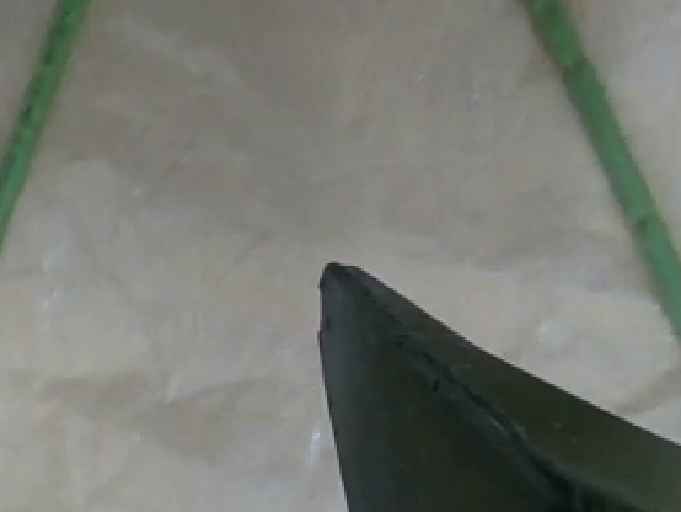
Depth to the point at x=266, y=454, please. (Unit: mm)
193 millimetres

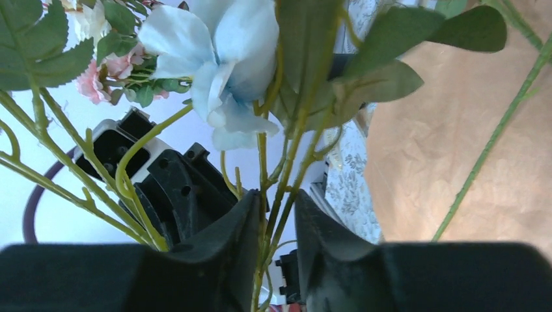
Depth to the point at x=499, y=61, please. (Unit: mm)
249 millimetres

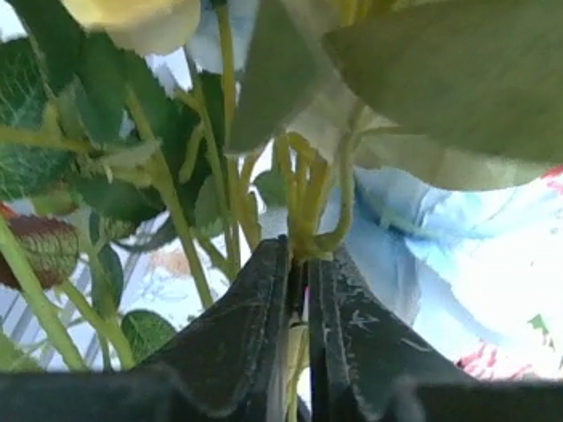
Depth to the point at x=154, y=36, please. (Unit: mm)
117 millimetres

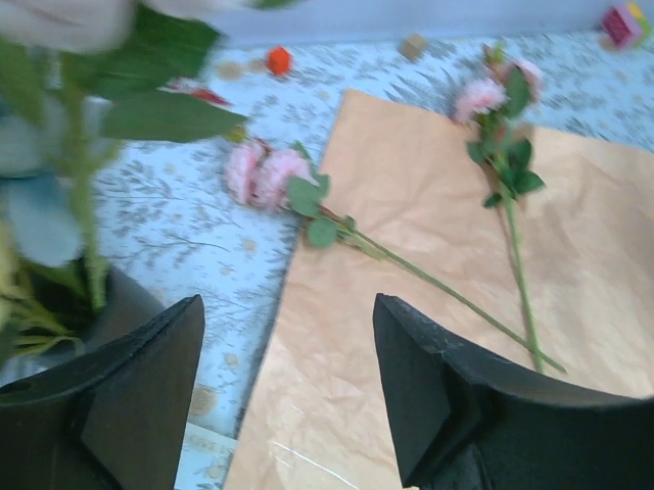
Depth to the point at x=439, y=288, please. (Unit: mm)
509 millimetres

